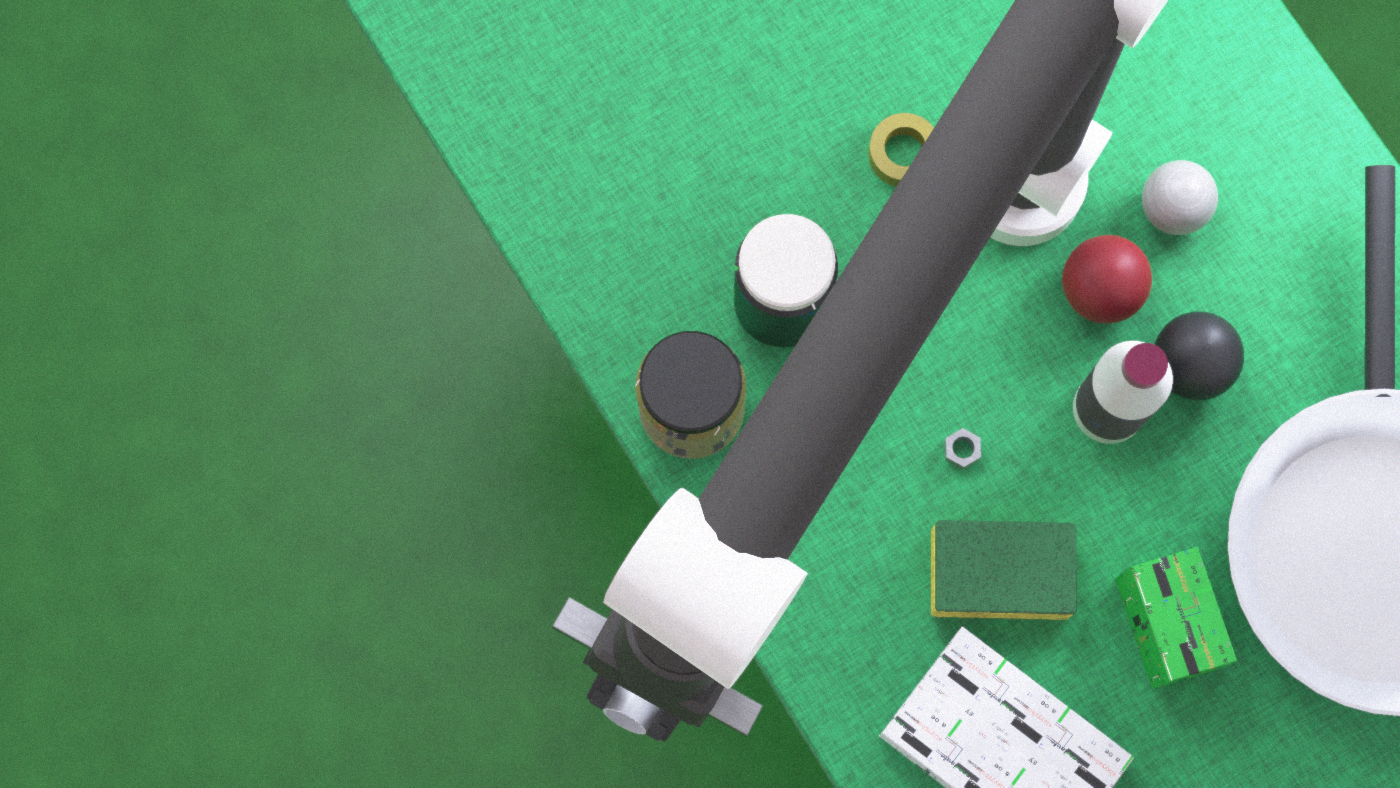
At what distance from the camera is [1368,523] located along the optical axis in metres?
1.692

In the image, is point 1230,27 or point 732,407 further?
point 1230,27

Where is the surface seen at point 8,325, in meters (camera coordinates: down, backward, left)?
(-0.079, -2.626, 0.802)

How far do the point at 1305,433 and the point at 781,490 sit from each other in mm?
674

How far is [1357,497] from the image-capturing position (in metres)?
1.696

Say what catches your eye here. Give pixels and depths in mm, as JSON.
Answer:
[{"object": "jar", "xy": [782, 278], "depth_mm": 1614}, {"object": "ball", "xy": [1201, 354], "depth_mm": 1657}]

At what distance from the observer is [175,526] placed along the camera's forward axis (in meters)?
2.575

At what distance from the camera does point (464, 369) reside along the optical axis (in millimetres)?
2612

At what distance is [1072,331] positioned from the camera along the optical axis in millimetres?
1729

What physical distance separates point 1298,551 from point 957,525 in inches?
10.26

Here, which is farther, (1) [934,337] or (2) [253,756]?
(2) [253,756]

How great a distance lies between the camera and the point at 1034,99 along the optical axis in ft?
3.847

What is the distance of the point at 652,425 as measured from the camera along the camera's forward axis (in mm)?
1636

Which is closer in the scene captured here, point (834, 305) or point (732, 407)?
point (834, 305)

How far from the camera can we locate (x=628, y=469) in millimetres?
2586

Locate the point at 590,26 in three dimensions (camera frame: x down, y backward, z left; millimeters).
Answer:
(-289, -1782, 86)

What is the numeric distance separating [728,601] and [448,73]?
76.1cm

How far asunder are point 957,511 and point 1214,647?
0.215 meters
